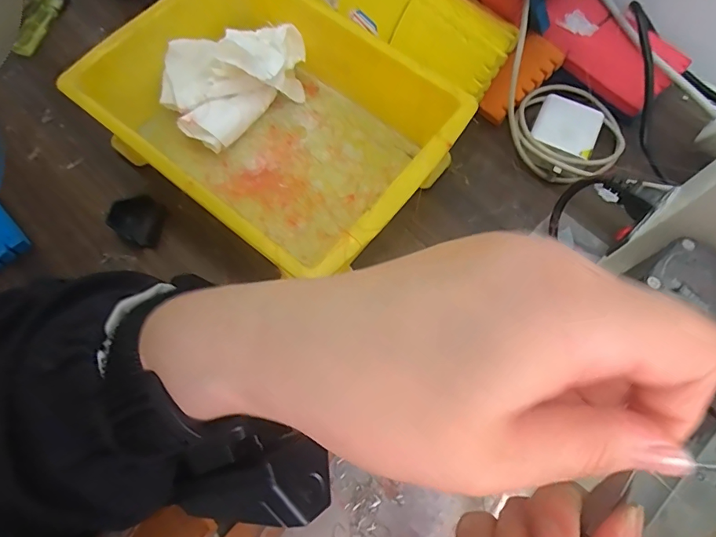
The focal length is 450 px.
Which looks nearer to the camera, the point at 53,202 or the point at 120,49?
the point at 120,49

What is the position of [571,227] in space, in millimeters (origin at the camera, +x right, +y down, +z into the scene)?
(169, -33, 355)

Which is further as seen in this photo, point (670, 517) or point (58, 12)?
point (58, 12)

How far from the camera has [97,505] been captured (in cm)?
19.3

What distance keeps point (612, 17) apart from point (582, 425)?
1.382ft

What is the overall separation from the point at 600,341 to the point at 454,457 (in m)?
0.05

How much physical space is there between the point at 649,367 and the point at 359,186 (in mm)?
281

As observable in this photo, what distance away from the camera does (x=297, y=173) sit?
367 mm

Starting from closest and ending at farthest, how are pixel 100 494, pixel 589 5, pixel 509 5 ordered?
pixel 100 494 < pixel 509 5 < pixel 589 5

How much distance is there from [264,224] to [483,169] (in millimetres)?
187

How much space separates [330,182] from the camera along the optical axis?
36.4 cm

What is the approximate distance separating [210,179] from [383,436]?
29.2cm

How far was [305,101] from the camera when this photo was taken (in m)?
0.40

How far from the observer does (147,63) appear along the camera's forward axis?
1.143 ft

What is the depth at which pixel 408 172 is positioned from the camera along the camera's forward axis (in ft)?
0.95

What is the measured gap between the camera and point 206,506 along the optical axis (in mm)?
193

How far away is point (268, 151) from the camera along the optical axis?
1.225 feet

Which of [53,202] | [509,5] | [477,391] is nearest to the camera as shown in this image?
[477,391]

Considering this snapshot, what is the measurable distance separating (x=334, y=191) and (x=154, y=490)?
0.24 meters

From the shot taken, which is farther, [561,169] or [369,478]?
[561,169]

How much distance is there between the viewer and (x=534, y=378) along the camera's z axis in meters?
0.11

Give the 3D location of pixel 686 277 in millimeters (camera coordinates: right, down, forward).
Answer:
(166, 5, 225)

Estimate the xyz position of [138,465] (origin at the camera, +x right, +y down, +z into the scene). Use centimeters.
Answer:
(-8.9, 8.0, 18.1)
